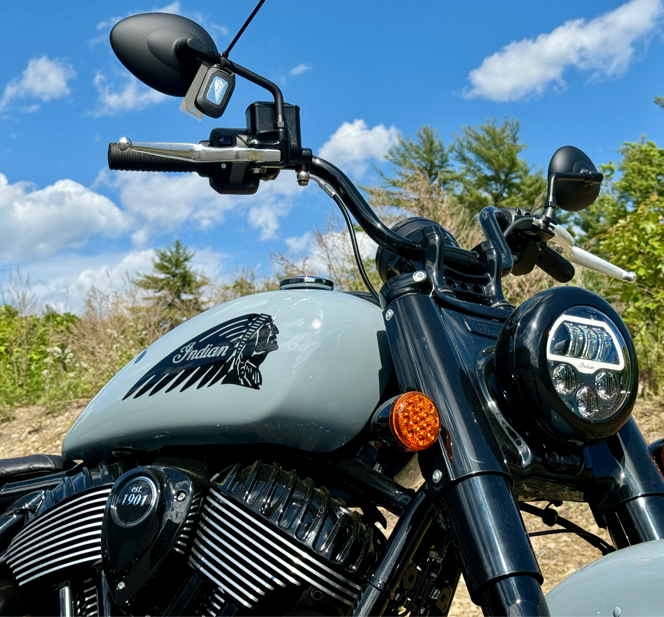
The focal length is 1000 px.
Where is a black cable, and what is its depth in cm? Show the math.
Position in the image: (354, 246)
Opposite edges: (337, 194), (378, 301)
Size in pixels = sqrt((378 - 337)**2 + (301 - 194)**2) = 115 px
Real size ~ 14.5 cm
Depth = focal length * real size / size in pixels = 1000 * 14.5 / 115 = 126.1 cm
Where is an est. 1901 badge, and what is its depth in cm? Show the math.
Position in the image: (134, 501)
Opposite edges: (117, 523), (150, 479)
Size in pixels = sqrt((150 - 117)**2 + (523 - 479)**2) = 55 px
Real size ~ 6.2 cm
Depth = focal length * real size / size in pixels = 1000 * 6.2 / 55 = 112.7 cm
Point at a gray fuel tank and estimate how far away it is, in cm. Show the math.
Position in the image: (246, 379)
Opposite edges: (65, 438), (386, 342)
Size in pixels = sqrt((386 - 65)**2 + (438 - 342)**2) = 335 px
Real size ~ 38.9 cm
Depth = focal length * real size / size in pixels = 1000 * 38.9 / 335 = 116.1 cm
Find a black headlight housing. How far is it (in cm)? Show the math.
Position in the image: (568, 366)
Opposite edges: (538, 293), (597, 441)
Size in pixels = sqrt((597 - 538)**2 + (441 - 293)**2) = 159 px
Real size ~ 15.8 cm
Depth = focal length * real size / size in pixels = 1000 * 15.8 / 159 = 99.4 cm
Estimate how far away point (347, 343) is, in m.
1.136
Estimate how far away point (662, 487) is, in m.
1.052
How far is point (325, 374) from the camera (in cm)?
111.8
